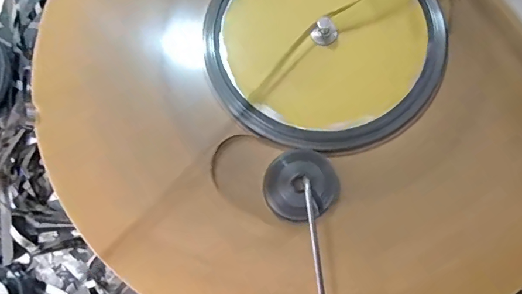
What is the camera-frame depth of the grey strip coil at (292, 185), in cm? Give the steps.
Edges: (262, 185), (340, 185)
Actual span across the line of sight: about 10.0 cm
Apparent span = 340 - 262 = 78 px
Focal length: about 390 px
Distance = focal length * actual span / apparent span = 390 * 10.0 / 78 = 50.0 cm
